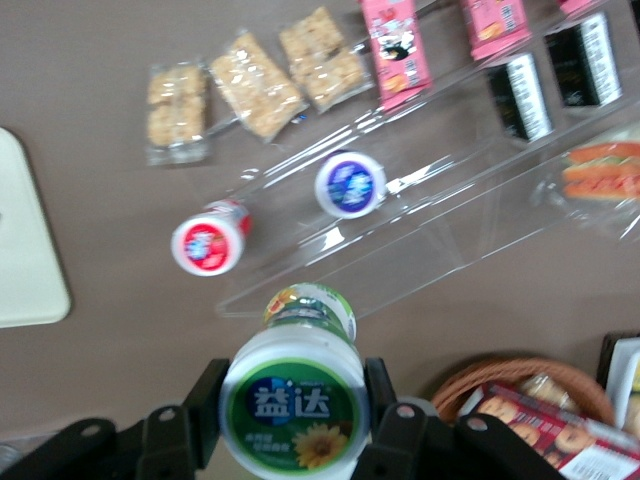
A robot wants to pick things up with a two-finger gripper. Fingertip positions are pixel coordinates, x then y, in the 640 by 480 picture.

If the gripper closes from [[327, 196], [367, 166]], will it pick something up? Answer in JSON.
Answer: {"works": false, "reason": "too_narrow"}

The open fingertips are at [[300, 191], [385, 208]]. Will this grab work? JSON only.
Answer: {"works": true}

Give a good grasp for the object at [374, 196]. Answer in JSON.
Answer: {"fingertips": [[309, 203], [385, 159]]}

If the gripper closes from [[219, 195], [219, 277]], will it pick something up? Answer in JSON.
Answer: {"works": true}

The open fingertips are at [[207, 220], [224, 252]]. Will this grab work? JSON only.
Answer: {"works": false, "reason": "too_narrow"}

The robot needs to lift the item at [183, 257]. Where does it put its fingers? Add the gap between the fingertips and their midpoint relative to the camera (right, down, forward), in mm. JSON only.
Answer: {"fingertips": [[182, 209], [247, 264]], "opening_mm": 79, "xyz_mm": [-103, -3, 366]}

